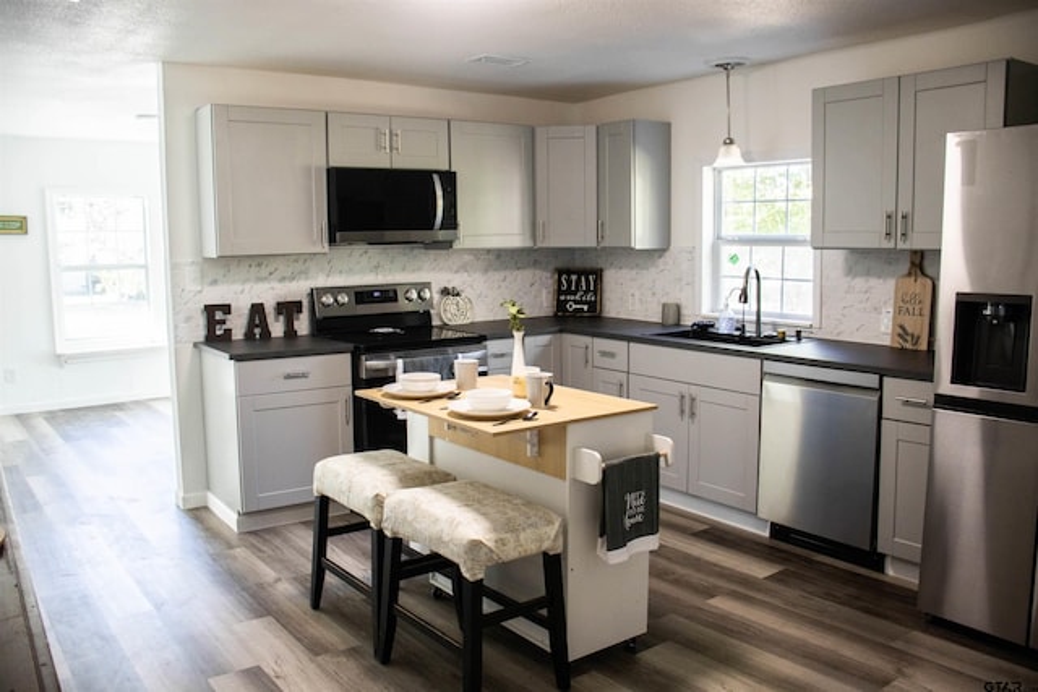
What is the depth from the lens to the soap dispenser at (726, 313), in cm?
499.6
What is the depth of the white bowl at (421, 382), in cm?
327.3
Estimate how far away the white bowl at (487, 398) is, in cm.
292.8
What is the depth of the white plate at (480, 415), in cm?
290.8
